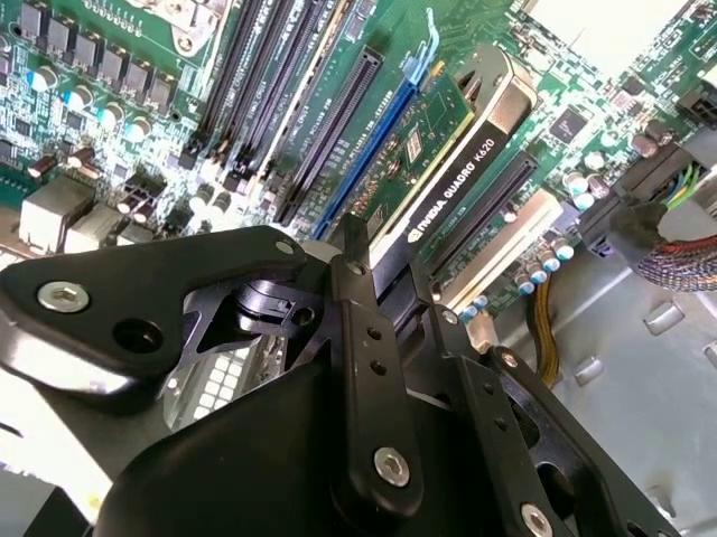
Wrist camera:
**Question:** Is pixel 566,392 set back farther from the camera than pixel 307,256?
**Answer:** yes

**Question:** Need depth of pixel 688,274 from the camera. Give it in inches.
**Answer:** 5.4 inches

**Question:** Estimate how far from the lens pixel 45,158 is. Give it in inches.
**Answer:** 8.2 inches

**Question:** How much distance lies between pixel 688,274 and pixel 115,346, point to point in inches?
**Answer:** 6.2 inches

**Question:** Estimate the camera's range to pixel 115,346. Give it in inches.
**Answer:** 2.5 inches

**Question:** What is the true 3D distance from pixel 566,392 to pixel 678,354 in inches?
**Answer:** 2.0 inches

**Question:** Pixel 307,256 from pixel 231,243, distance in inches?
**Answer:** 1.0 inches

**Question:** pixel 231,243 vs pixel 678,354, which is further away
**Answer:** pixel 678,354

